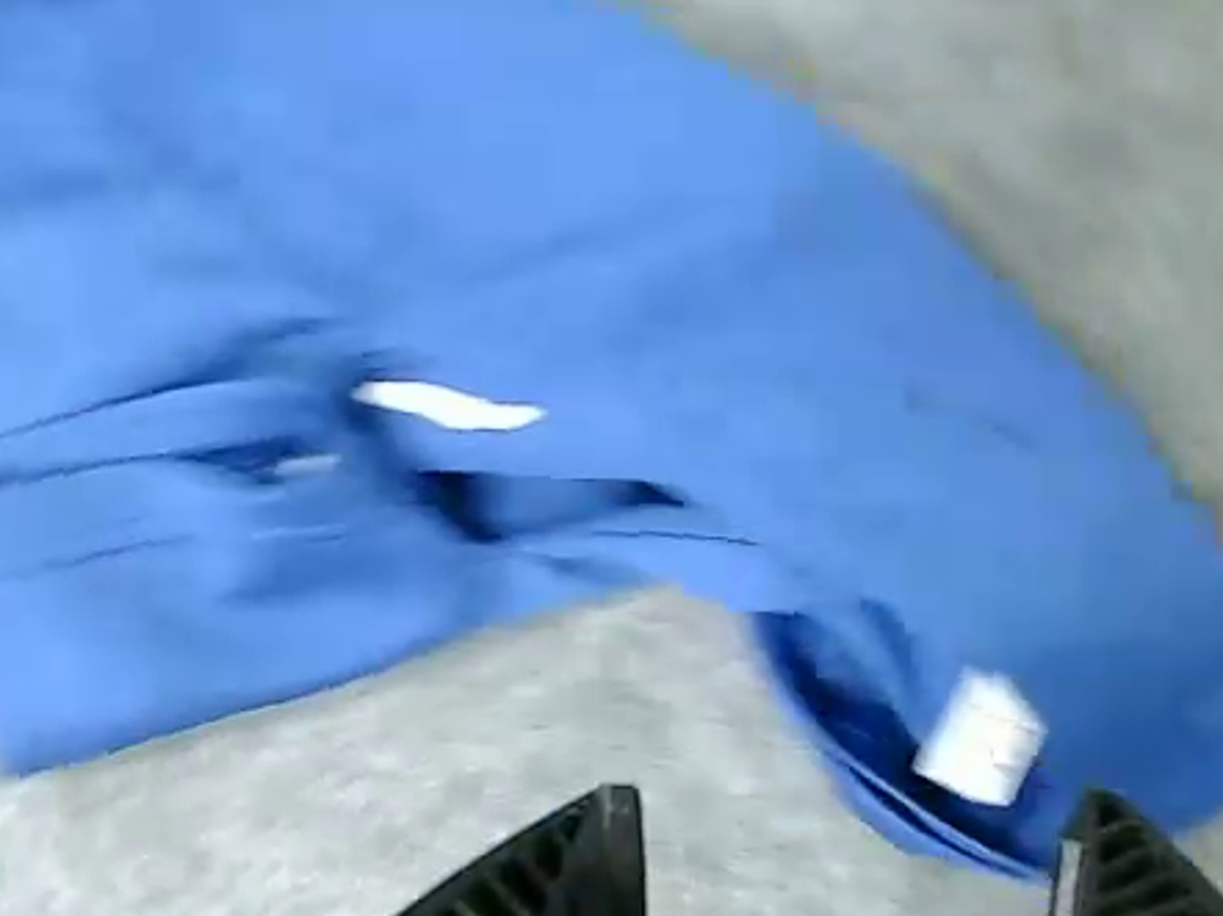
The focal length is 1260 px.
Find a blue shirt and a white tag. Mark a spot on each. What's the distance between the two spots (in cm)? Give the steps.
Blue shirt: at (676, 333), depth: about 26.4 cm
White tag: at (978, 731), depth: about 26.4 cm
Difference across the image: about 10.5 cm
Depth difference = 26.4 - 26.4 = 0.0 cm
Distance = sqrt(difference across the image^2 + depth difference^2) = sqrt(10.5^2 + 0.0^2) = 10.5 cm
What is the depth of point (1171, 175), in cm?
26.1
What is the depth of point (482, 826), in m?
0.282
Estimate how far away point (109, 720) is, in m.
0.285
